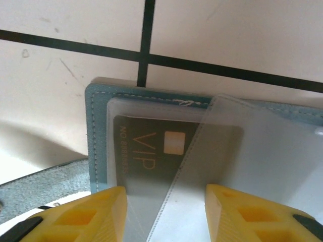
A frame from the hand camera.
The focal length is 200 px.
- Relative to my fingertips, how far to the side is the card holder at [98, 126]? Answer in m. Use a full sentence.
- With respect to the gripper tips, the lateral displacement of the card holder at [98, 126] is 0.031m left.
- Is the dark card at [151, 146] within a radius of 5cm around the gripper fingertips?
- yes
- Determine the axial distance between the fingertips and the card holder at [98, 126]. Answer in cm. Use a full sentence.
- Measured along the approach axis, the fingertips are short of the card holder at [98, 126] by 1.2cm.
